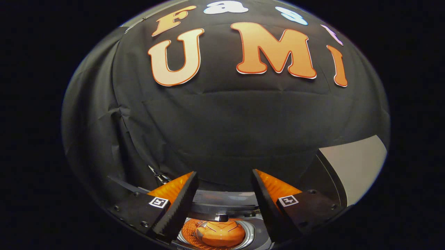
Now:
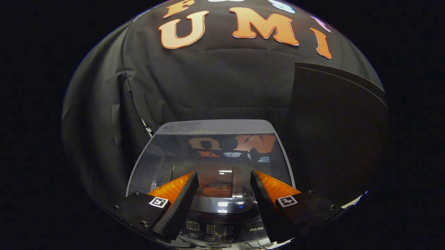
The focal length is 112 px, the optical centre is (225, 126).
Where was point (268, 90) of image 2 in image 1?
[276, 139]
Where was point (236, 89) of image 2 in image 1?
[242, 140]
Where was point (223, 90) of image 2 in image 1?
[227, 141]
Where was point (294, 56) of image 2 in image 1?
[309, 94]
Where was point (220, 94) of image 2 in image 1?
[224, 145]
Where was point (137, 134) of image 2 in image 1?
[140, 171]
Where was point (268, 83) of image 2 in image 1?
[277, 132]
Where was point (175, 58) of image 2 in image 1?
[170, 98]
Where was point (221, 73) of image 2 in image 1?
[224, 123]
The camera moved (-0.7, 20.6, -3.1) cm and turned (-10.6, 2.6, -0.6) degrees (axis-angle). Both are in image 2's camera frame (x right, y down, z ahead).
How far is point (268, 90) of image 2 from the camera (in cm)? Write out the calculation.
Match in image 1: (276, 139)
Lens distortion: too large to triangulate
Depth by eye ≈ 54.4 cm
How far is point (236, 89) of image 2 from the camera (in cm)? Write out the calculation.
Match in image 1: (242, 140)
Lens distortion: too large to triangulate
Depth by eye ≈ 56.8 cm
